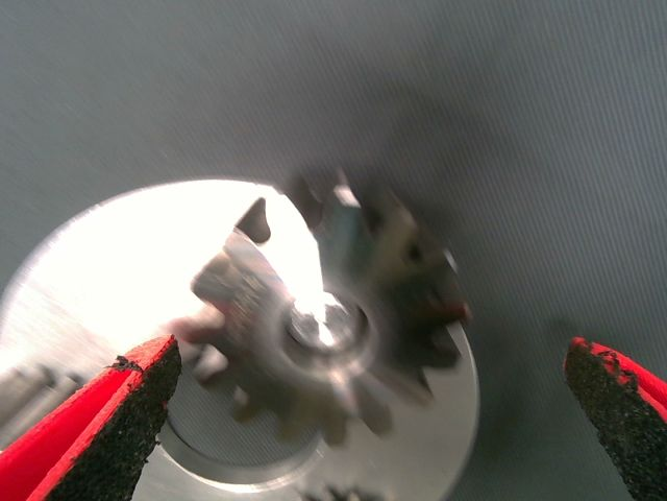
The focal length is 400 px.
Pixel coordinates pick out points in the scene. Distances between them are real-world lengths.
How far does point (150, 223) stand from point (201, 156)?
0.79 inches

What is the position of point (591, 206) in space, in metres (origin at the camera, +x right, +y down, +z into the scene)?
(0.065, -0.010, 0.102)

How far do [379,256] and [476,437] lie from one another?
0.078 meters

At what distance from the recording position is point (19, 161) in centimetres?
9.5

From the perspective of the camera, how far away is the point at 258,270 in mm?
90

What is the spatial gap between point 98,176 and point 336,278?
6.3 cm

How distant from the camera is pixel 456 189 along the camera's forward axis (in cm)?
9.9

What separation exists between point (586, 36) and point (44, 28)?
12.0cm

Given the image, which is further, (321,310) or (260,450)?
(260,450)

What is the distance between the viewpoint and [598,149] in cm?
9.8

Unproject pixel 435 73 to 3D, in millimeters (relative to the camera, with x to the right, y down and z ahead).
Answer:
(22, -39, 91)

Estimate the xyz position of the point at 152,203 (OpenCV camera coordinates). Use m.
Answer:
(-0.044, -0.010, 0.093)

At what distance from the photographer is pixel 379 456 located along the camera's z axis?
0.120m

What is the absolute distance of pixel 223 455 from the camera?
12.5 cm

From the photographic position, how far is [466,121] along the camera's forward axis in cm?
9.5

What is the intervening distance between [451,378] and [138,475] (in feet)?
0.260

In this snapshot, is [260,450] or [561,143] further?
[260,450]

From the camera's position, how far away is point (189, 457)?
0.402ft

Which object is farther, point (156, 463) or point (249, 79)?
point (156, 463)

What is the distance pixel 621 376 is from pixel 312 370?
6.2 centimetres

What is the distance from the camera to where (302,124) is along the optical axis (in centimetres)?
9.3
